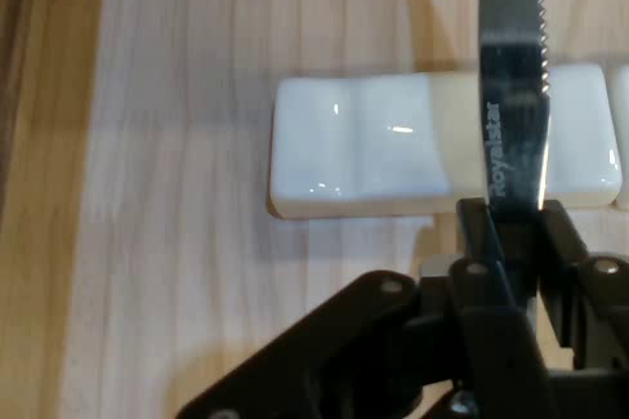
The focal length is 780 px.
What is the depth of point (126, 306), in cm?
24.8
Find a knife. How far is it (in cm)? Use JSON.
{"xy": [514, 58], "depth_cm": 16.8}
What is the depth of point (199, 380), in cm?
23.9
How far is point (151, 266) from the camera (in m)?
0.252
